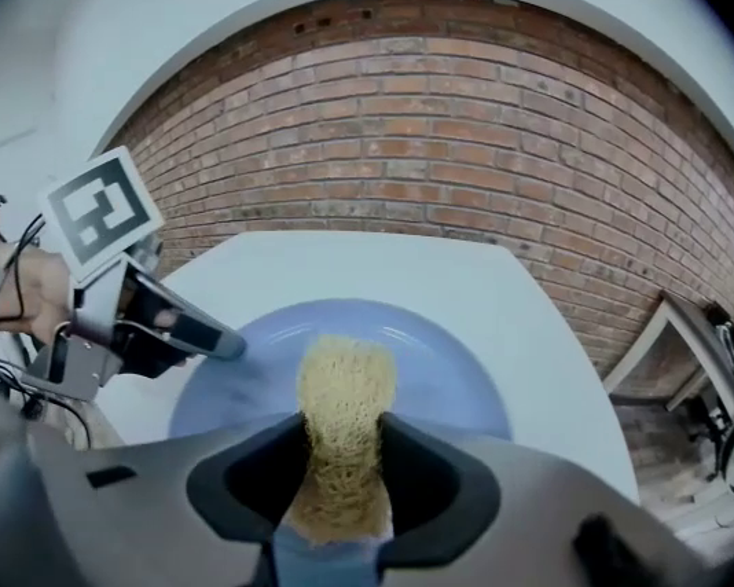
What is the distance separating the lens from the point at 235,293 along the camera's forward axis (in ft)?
1.07

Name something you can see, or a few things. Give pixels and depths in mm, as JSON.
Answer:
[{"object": "plate", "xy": [450, 374], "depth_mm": 176}, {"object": "yellow sponge", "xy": [344, 414], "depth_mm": 90}]

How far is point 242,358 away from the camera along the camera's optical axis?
0.584ft

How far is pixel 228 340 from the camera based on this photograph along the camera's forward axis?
0.504ft

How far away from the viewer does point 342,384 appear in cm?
9.5

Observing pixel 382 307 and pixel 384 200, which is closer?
pixel 382 307

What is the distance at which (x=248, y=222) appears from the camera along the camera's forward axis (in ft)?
2.44

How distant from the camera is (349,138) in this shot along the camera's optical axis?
0.53 m

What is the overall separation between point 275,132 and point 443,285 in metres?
0.68

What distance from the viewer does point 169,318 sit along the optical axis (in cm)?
10.9

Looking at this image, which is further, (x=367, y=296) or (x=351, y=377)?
(x=367, y=296)

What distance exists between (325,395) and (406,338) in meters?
0.13

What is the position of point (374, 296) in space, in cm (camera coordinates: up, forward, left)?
(-0.4, 31.6, -1.2)

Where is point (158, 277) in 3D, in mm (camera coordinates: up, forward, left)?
(164, 1134, 1573)

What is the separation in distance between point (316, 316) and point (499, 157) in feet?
2.04

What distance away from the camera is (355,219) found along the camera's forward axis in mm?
659

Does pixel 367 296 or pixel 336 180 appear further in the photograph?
pixel 336 180

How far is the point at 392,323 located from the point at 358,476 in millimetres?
149
